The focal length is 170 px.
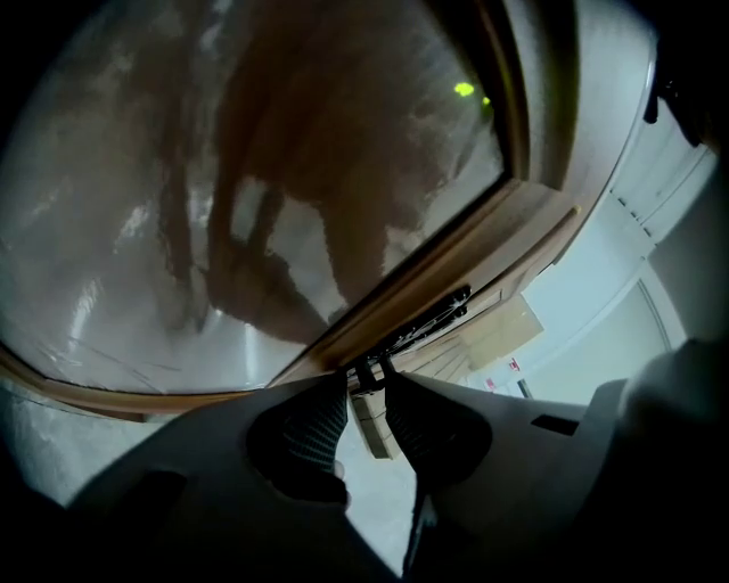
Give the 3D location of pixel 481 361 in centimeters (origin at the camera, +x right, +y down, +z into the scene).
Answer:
(139.7, 86.8, 175.1)

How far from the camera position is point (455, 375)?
1.236 metres

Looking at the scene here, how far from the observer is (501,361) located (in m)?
1.522

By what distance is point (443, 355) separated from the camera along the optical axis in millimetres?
1239

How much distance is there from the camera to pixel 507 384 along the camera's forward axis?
4.455ft

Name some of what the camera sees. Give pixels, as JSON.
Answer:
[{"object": "door handle", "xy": [439, 315]}]

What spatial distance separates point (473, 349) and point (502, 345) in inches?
14.60

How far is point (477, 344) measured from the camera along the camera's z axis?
189.5 cm

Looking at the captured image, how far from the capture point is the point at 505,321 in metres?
1.759

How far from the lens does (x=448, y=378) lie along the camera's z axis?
111.3 centimetres

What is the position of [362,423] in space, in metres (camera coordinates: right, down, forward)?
(-0.008, 0.515, 0.565)

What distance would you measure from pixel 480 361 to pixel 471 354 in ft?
0.468

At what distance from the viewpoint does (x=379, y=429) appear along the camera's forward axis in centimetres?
52.5
